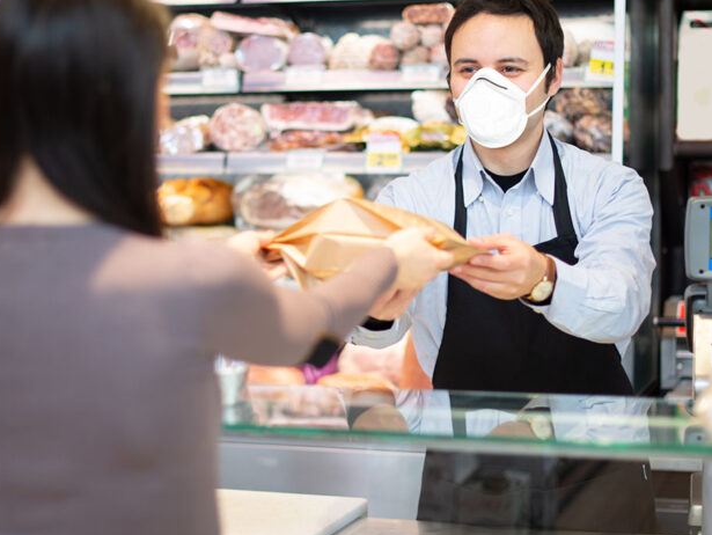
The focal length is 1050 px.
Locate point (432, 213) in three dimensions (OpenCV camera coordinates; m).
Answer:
(0.17, -0.12, 2.28)

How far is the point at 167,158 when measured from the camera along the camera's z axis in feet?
13.4

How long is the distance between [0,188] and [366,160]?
2.93 meters

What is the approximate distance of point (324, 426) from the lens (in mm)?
1191

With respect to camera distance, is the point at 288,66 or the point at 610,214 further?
the point at 288,66

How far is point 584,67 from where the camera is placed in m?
3.64

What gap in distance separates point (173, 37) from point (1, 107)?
332 centimetres

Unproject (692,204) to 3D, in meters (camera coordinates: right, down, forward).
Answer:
(0.66, -0.12, 2.07)

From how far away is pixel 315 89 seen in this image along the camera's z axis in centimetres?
400

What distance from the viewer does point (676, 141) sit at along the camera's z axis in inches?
152

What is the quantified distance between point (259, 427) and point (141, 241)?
33 centimetres

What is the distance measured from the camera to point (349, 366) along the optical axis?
3688 millimetres

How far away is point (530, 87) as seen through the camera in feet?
7.30

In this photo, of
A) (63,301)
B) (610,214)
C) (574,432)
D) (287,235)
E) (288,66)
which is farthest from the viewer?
(288,66)

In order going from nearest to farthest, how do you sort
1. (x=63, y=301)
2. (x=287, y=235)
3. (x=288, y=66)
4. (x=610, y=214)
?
1. (x=63, y=301)
2. (x=287, y=235)
3. (x=610, y=214)
4. (x=288, y=66)

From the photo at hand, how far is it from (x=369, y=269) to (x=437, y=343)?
1.17 meters

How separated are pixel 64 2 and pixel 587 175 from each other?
5.04 ft

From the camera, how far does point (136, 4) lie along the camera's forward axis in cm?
93

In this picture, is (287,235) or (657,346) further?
(657,346)

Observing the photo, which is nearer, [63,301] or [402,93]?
[63,301]

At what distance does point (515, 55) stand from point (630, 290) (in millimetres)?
574

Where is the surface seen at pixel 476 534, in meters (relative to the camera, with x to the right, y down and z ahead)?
(0.18, 0.40, 1.55)

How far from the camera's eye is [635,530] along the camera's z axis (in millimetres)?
1565
